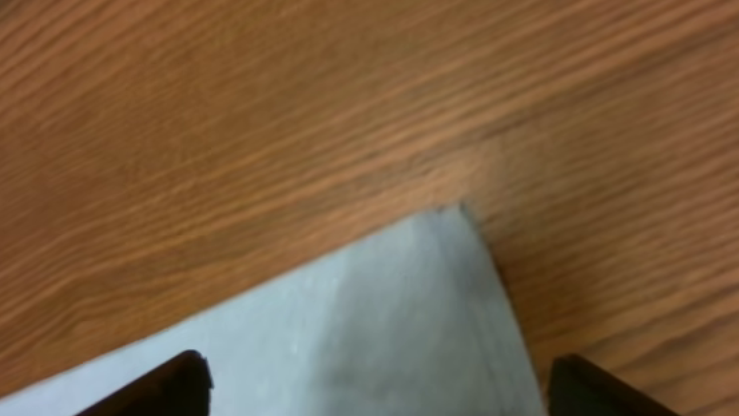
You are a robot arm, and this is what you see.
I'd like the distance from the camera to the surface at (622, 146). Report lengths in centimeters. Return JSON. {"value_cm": 15.4}
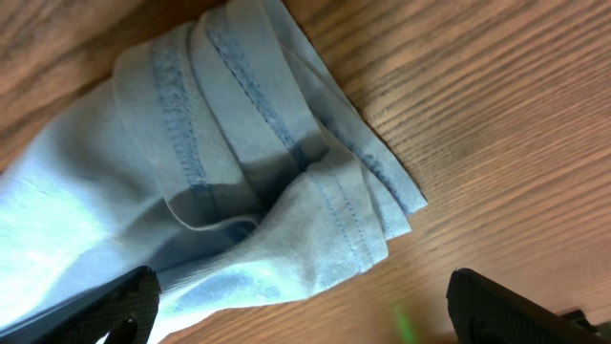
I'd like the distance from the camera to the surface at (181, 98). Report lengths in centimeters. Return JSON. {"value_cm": 9.5}
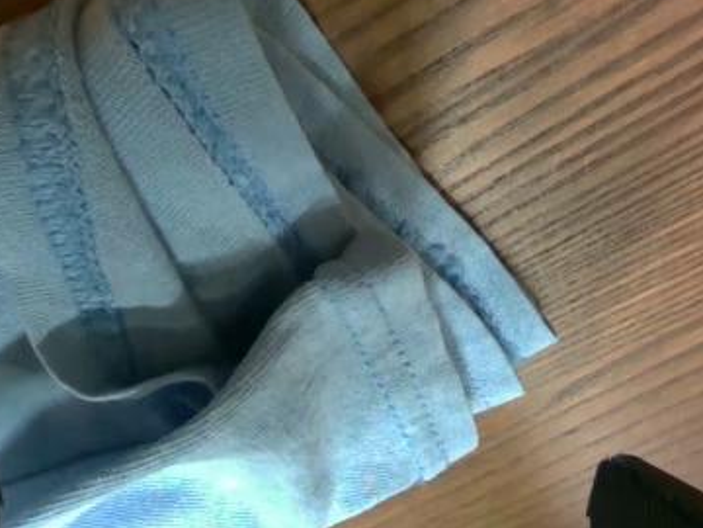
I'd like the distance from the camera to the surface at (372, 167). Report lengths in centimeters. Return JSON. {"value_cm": 11.5}
